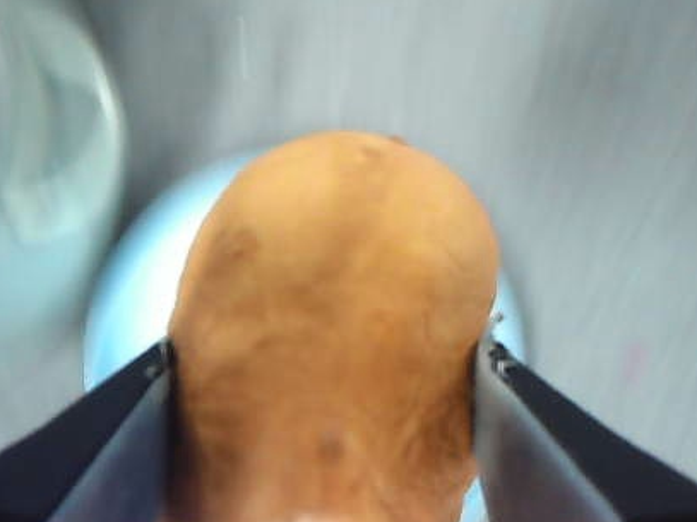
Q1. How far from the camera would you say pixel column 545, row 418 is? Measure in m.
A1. Roughly 0.103 meters from the viewpoint.

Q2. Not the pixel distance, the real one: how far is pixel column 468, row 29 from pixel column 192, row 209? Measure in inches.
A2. About 6.2 inches, straight-line.

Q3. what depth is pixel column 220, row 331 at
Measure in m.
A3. That's 0.114 meters.

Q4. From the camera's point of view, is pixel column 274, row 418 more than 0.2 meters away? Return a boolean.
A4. false

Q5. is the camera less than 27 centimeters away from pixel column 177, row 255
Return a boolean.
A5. false

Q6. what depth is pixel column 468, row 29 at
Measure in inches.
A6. It's about 14.6 inches away.

